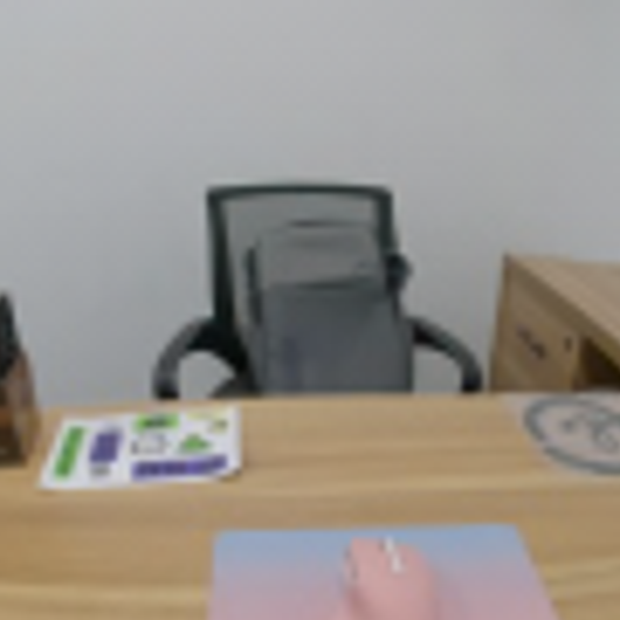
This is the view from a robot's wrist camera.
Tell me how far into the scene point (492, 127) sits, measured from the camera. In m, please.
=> About 1.724 m.
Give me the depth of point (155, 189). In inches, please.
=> About 67.0 in.
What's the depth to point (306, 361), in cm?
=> About 120.0 cm.
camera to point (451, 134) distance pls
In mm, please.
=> About 1728 mm.
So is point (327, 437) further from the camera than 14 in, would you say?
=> Yes.
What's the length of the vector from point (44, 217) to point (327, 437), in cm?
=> About 138.8 cm.
